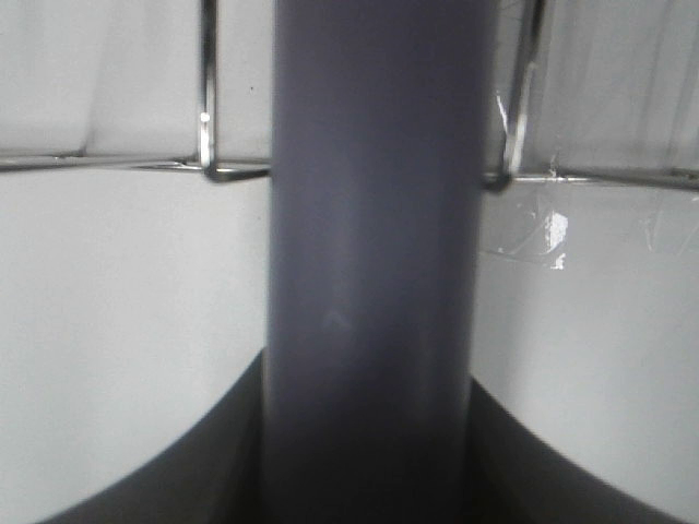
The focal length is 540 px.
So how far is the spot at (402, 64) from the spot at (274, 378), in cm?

Approx. 4.8 cm

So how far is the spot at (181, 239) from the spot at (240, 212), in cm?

Approx. 2.3 cm

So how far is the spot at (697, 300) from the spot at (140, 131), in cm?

Approx. 18.5 cm

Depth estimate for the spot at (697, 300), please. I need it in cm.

Approx. 17.4 cm

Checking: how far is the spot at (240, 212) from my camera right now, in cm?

Approx. 18.1 cm

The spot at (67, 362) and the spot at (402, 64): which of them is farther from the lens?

The spot at (67, 362)

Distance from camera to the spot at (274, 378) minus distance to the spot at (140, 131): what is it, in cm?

Approx. -9.6 cm

